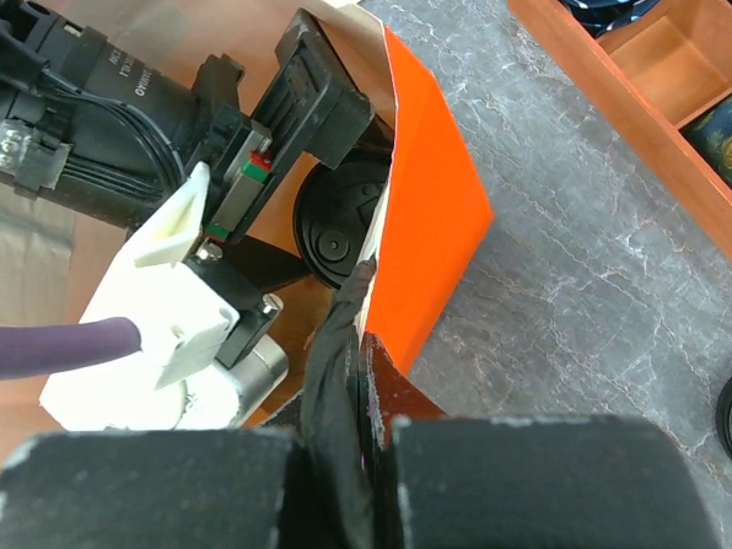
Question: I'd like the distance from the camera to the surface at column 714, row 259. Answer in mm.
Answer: Roughly 358 mm.

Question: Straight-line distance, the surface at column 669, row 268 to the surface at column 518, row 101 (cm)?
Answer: Roughly 17.8 cm.

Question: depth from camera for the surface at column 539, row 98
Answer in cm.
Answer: Roughly 39.5 cm.

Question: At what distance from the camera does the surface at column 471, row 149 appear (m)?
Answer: Roughly 0.399 m.

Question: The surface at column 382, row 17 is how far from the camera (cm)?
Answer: Roughly 42.7 cm.

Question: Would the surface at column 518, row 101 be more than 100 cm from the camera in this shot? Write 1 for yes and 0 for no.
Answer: 0

